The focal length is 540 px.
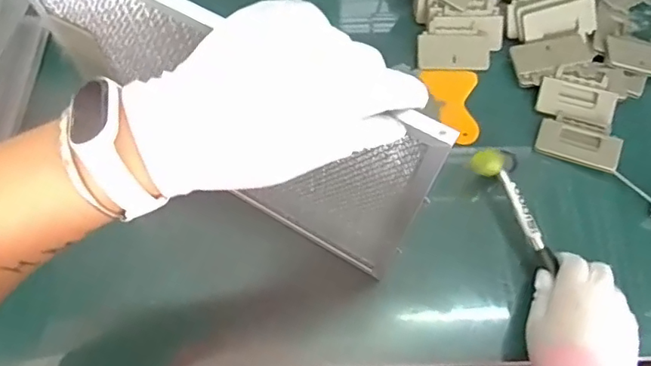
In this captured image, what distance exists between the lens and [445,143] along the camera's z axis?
283mm

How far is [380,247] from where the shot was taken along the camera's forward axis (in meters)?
0.455

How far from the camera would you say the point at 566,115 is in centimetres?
60.9

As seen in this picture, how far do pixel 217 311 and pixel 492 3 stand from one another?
476mm

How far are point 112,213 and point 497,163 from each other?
39.2 cm

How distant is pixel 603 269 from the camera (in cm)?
49.4

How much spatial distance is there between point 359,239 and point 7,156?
28.8 cm

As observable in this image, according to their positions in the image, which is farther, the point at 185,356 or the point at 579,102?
the point at 579,102

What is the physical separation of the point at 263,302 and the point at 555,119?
15.13 inches

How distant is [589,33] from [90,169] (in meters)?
0.603

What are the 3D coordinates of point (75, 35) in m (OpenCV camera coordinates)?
(-0.206, -0.122, 0.442)

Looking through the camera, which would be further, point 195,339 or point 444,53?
point 444,53

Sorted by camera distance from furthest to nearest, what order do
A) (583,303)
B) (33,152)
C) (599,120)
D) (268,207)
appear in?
(599,120), (268,207), (583,303), (33,152)

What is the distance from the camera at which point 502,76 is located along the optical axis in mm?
648

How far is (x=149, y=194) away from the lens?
0.891 feet

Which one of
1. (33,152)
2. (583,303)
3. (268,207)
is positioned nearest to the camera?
(33,152)

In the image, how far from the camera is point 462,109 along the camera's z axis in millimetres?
618

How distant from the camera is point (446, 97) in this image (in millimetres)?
627

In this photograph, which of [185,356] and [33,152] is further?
[185,356]

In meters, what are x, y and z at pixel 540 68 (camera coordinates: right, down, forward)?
(0.251, -0.134, 0.625)

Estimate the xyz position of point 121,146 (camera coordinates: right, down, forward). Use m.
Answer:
(-0.098, -0.017, 0.258)

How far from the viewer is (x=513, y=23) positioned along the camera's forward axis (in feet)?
2.124

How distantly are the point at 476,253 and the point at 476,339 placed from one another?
0.097m
